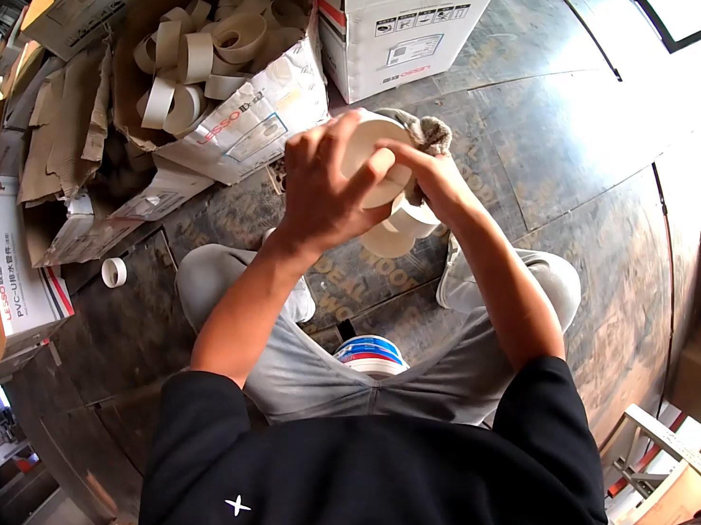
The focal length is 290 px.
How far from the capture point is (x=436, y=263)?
81.1cm

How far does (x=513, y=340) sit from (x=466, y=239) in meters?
0.141

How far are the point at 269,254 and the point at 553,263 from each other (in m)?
0.388

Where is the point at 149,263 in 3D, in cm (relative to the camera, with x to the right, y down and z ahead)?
(-69.1, 0.3, 83.0)

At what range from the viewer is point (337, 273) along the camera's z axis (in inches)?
32.49

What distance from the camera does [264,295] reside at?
1.025 feet

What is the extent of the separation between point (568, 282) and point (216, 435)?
0.482 meters

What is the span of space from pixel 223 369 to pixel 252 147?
504mm

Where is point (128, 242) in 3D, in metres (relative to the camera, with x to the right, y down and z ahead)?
(-0.802, -0.074, 0.823)

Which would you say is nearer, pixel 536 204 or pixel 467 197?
pixel 467 197

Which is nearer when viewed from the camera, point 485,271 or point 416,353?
point 485,271

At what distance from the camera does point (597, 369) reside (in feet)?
2.640

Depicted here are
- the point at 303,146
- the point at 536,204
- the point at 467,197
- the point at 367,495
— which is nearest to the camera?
the point at 367,495

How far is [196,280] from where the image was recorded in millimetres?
349

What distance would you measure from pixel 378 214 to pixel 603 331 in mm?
1123

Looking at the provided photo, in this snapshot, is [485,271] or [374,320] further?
[374,320]

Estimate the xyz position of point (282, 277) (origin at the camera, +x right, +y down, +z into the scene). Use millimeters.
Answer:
(-75, 17, 315)

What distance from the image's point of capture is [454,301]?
671mm

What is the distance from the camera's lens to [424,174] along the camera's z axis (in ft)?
0.916

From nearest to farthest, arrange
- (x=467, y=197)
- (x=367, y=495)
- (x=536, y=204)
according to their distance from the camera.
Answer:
1. (x=367, y=495)
2. (x=467, y=197)
3. (x=536, y=204)

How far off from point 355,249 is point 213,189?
18.39 inches

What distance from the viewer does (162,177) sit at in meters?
0.539

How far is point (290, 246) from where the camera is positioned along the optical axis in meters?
0.312
